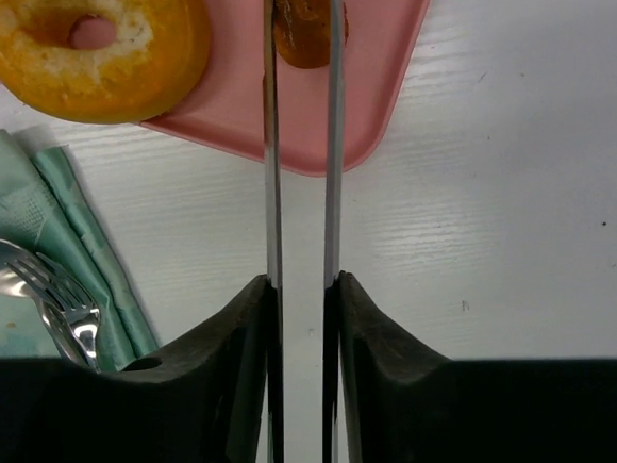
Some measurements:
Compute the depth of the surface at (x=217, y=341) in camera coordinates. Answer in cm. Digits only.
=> 8.7
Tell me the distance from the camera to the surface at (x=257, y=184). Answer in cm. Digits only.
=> 22.8
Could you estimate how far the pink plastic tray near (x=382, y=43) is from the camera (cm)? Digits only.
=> 20.0
